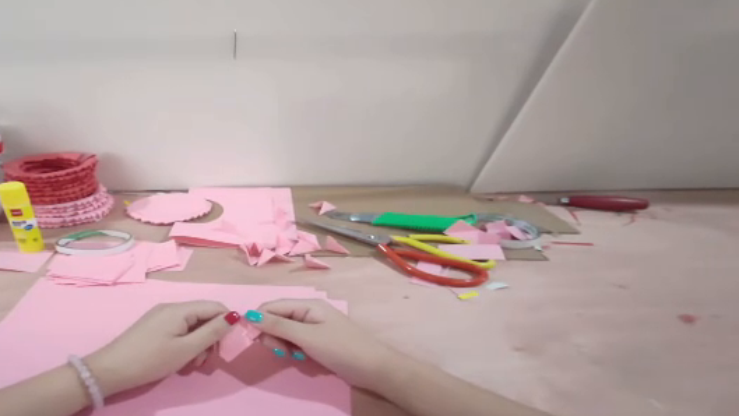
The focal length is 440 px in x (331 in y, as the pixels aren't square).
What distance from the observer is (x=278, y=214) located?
611 mm

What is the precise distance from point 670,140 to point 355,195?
1.457ft

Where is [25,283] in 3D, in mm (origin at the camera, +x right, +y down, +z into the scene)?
(-351, 104, 369)

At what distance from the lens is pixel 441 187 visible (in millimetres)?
795

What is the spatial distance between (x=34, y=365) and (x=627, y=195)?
0.92 m

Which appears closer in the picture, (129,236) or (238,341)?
(238,341)

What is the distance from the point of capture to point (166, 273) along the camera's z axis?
437 mm

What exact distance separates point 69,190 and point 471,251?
51.6cm

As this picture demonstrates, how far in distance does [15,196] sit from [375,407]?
452 mm

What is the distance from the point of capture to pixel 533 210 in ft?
2.54

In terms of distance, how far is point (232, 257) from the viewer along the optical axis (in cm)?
49.2

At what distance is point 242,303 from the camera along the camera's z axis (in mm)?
407

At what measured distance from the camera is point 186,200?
2.087 ft

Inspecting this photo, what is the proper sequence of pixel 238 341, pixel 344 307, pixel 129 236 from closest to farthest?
pixel 238 341, pixel 344 307, pixel 129 236

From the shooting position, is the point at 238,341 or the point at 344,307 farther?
the point at 344,307

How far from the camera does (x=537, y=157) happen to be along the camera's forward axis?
79.6 centimetres

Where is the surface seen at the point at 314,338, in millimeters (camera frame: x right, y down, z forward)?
(-37, 124, 313)

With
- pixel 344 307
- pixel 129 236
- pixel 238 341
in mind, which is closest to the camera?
pixel 238 341

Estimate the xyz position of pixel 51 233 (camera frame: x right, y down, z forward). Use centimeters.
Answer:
(-40.5, 3.8, 48.0)

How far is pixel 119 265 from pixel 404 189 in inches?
18.75

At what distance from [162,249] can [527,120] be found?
0.54 metres

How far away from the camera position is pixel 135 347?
259 millimetres
